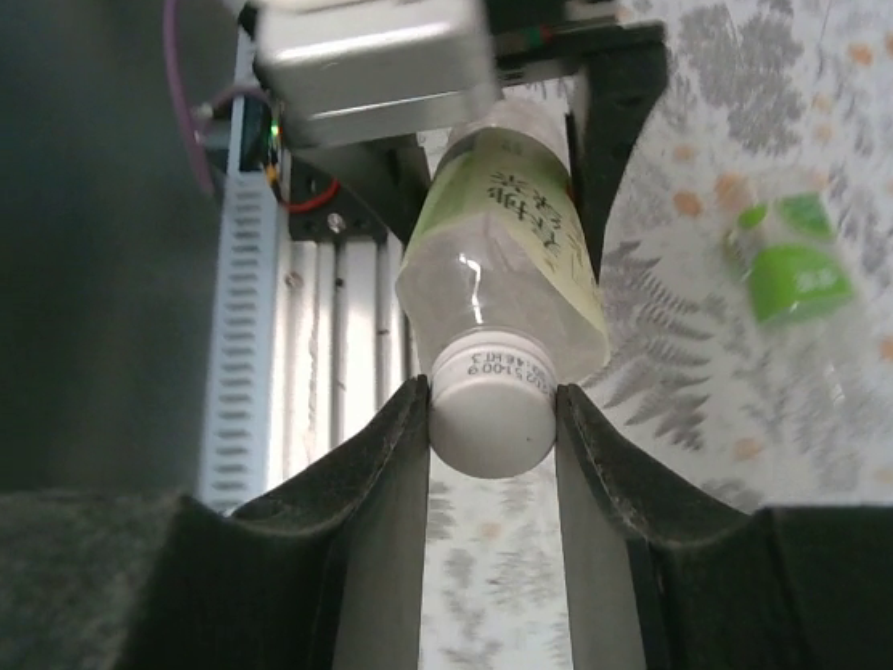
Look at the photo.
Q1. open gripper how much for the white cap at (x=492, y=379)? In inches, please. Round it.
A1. 1 inch

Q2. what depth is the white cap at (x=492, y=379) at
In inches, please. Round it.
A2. 5 inches

